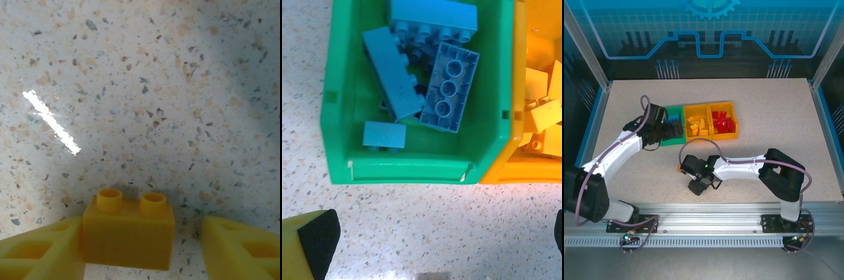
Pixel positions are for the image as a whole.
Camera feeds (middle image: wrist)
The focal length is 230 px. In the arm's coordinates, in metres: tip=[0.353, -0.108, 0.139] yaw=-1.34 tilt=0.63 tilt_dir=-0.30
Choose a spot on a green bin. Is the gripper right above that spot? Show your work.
Green bin: pixel (415, 169)
Going straight down, the gripper lands at: (400, 184)
Offset right in the picture ≈ 0.005 m
Offset up in the picture ≈ 0.016 m
Picture right, in the arm's axes = (cos(yaw), sin(yaw)) = (cos(-1.34), sin(-1.34)) = (0.229, -0.973)
Picture up, in the arm's axes = (-sin(yaw), cos(yaw)) = (0.973, 0.229)
Move = offset right × picture right + offset up × picture up = 0.005 × (0.229, -0.973) + 0.016 × (0.973, 0.229) = (0.017, -0.001) m
Goal = tip + move = (0.353, -0.108) + (0.017, -0.001) = (0.370, -0.109) m
Distance to move = √(0.017² + (-0.001)²) = 0.017 m
Lined up (within 0.02 m)? 0.017 < 0.02, so yes
